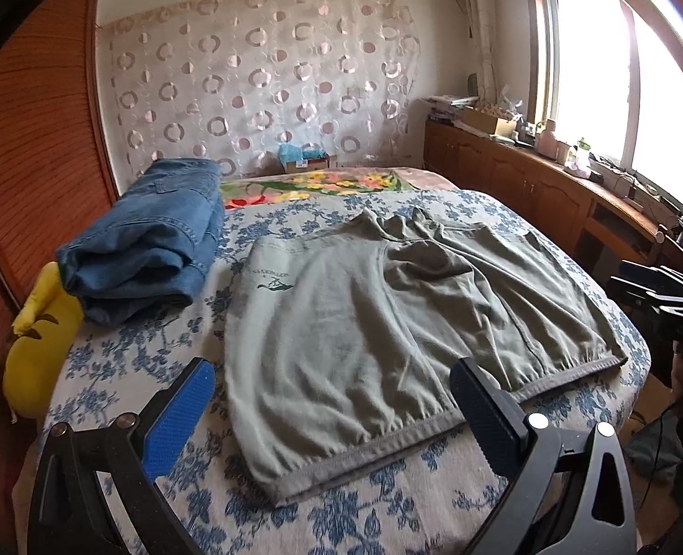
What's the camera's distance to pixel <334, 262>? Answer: 29.2 cm
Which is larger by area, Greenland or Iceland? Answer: Greenland is much larger than Iceland.
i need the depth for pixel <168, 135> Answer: 147.7 cm
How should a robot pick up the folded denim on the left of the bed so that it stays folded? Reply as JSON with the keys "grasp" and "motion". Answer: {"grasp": "support the stack from below on both sides", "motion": "lift slowly and keep it level"}
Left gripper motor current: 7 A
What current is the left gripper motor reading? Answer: 7 A
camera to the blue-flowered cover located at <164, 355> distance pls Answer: 19.3 cm
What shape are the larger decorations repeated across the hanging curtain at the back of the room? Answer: Round rings
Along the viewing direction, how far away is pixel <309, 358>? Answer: 19.9 cm
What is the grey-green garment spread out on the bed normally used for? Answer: It is normally worn as clothing on the upper body.
